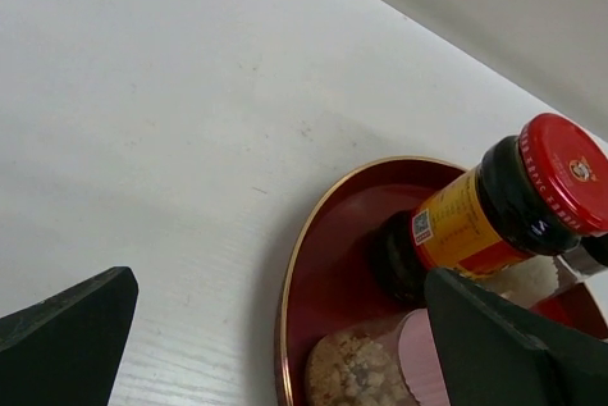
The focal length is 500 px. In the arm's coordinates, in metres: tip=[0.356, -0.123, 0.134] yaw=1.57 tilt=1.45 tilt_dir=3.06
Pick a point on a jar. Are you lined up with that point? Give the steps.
Jar: at (543, 190)
Going straight down, the gripper lands at: (156, 372)
Gap right in the picture ≈ 0.125 m
Gap up in the picture ≈ 0.065 m
Picture right, in the arm's axes = (cos(yaw), sin(yaw)) = (cos(1.57), sin(1.57)) = (0.001, 1.000)
Picture up, in the arm's axes = (-sin(yaw), cos(yaw)) = (-1.000, 0.001)
Move = gap right × picture right + gap up × picture up = 0.125 × (0.001, 1.000) + 0.065 × (-1.000, 0.001) = (-0.065, 0.125) m
New position = tip + move = (0.356, -0.123) + (-0.065, 0.125) = (0.291, 0.002) m
Distance to move = √((-0.065)² + 0.125²) = 0.141 m
Lined up (within 0.02 m)? 0.141 ≥ 0.02, so no
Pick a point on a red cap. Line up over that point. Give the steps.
Red cap: at (568, 170)
Going straight down, the gripper lands at: (156, 372)
Gap right in the picture ≈ 0.141 m
Gap up in the picture ≈ 0.077 m
Picture right, in the arm's axes = (cos(yaw), sin(yaw)) = (cos(1.57), sin(1.57)) = (0.001, 1.000)
Picture up, in the arm's axes = (-sin(yaw), cos(yaw)) = (-1.000, 0.001)
Move = gap right × picture right + gap up × picture up = 0.141 × (0.001, 1.000) + 0.077 × (-1.000, 0.001) = (-0.077, 0.141) m
New position = tip + move = (0.356, -0.123) + (-0.077, 0.141) = (0.279, 0.018) m
Distance to move = √((-0.077)² + 0.141²) = 0.161 m
Already lined up (within 0.02 m)? 0.161 ≥ 0.02, so no
